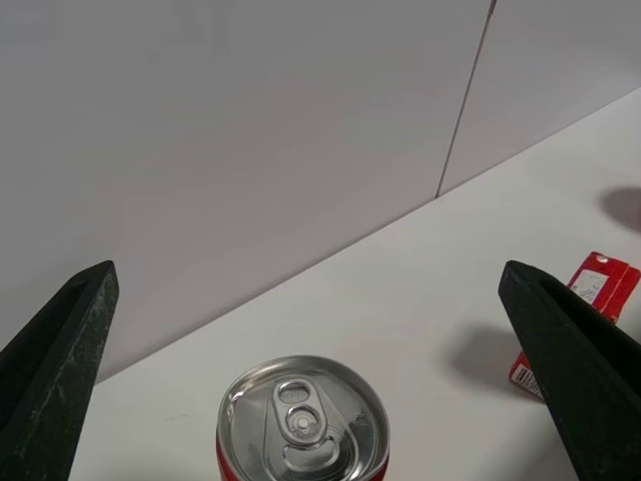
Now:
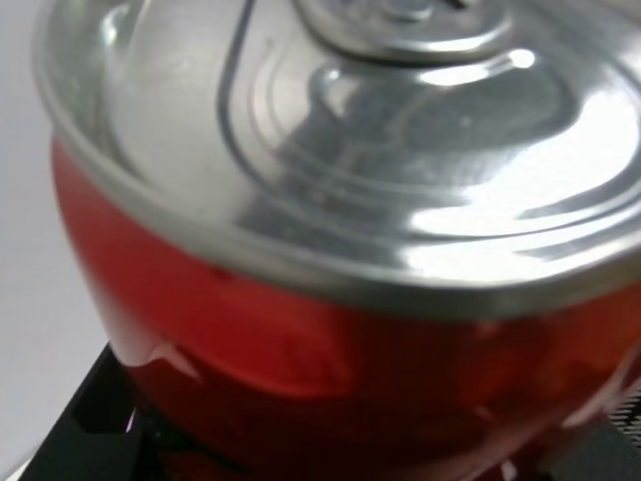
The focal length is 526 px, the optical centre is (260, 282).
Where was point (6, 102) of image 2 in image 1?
out of view
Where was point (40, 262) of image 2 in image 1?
[383, 66]
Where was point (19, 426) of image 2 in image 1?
[297, 239]
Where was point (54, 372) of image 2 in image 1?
[342, 195]
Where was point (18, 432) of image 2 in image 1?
[293, 244]
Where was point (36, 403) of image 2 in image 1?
[317, 221]
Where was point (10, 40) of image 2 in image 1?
out of view
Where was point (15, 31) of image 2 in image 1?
out of view
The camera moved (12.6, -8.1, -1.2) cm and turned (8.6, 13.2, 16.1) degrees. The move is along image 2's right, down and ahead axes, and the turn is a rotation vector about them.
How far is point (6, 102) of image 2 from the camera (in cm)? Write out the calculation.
Same point in image 1: out of view, so can't triangulate
Depth by eye ≈ 32.4 cm
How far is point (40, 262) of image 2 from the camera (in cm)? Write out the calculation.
Same point in image 1: (383, 66)
Lens distortion: small
With the camera's turn undone = (383, 66) rotated by (-8.6, -13.2, -16.1) degrees = (208, 148)
Disparity in x = 208 - 40 = 168 px
Pixels from centre = 208 - 260 = -52 px
Depth = (focal length · move right - pixels from centre · move ahead) / disparity = (526 · 12.6 - (-52) · (-1.2)) / 168 = (6627.6 - 62.4) / 168 = 6565.2 / 168 = 39.1 cm
